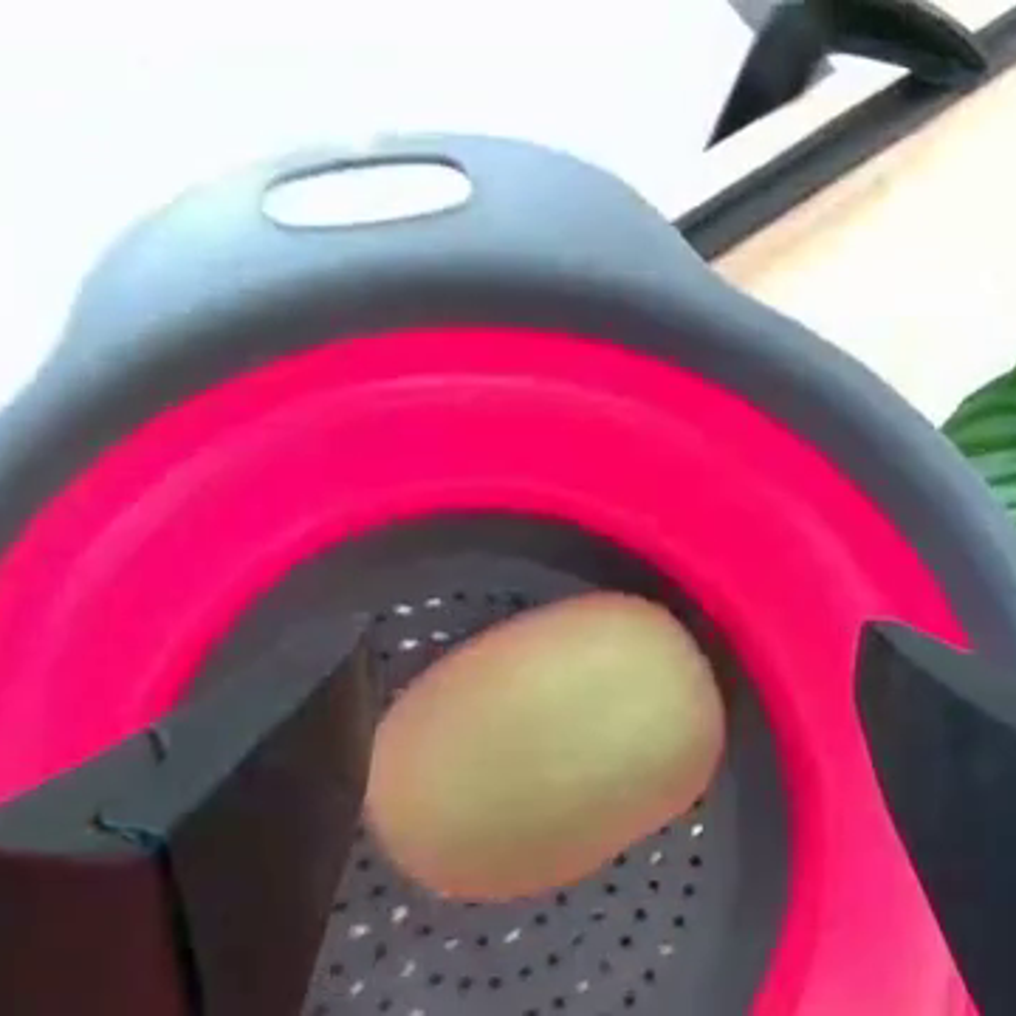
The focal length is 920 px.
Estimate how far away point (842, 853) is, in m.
0.180
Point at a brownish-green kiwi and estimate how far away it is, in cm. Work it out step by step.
Position in the image: (540, 743)
Opposite edges: (382, 853), (698, 646)
Apparent size = sqrt((698 - 382)**2 + (853 - 646)**2) = 378 px
Physical size ~ 7.1 cm
Distance from the camera = focal length * physical size / apparent size = 920 * 7.1 / 378 = 17.3 cm
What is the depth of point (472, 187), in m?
0.154
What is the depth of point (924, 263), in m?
0.407
